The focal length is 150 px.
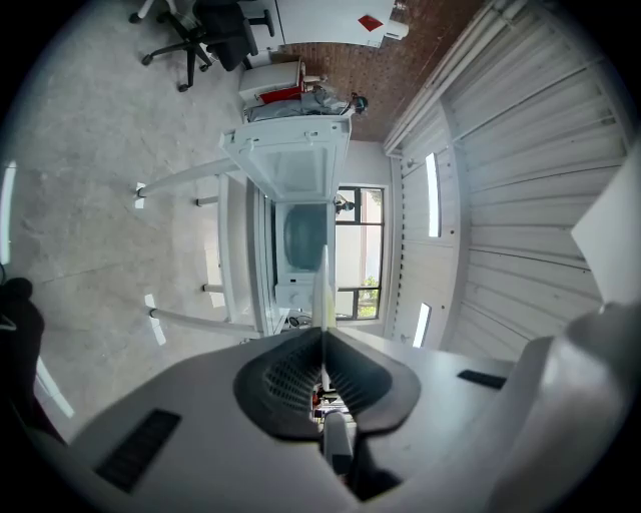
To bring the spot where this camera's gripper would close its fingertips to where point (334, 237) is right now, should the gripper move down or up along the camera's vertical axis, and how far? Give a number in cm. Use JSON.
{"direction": "up", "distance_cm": 11.4}

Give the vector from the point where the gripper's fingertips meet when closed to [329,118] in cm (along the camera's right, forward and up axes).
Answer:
(0.4, 8.0, 26.7)

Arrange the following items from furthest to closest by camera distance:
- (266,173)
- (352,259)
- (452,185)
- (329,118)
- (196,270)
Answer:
(352,259), (452,185), (196,270), (266,173), (329,118)

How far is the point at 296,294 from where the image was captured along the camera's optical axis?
1.781ft

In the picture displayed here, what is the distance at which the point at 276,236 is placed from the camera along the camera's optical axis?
54.8 cm

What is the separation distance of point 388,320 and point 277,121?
12.811 feet

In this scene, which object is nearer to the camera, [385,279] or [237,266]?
[237,266]

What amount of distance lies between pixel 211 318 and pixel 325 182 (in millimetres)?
1308

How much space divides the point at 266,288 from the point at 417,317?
2.983m

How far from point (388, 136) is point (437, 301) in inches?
128.59

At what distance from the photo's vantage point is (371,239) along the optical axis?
332.5cm

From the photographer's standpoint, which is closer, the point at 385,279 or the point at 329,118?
the point at 329,118

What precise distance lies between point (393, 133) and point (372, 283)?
3.230 metres

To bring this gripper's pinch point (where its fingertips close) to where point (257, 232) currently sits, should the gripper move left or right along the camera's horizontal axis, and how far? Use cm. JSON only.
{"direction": "left", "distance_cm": 21.1}

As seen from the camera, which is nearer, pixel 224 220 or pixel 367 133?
pixel 224 220

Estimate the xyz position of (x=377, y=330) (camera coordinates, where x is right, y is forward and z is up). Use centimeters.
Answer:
(137.1, 337.2, -186.4)

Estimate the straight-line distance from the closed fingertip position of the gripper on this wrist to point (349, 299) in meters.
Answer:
3.521

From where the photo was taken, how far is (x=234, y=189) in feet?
1.792

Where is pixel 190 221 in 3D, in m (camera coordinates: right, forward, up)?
(-0.900, 0.841, 0.226)

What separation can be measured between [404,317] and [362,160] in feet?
11.567

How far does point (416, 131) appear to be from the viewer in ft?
6.584

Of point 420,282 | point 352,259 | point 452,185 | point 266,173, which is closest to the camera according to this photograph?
point 266,173

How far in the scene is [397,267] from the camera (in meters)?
3.123

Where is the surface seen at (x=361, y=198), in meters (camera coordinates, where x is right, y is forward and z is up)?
(0.885, 3.200, 1.246)

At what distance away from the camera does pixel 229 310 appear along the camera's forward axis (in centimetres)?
54.8

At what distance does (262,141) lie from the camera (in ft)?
0.691

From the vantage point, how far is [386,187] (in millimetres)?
3043
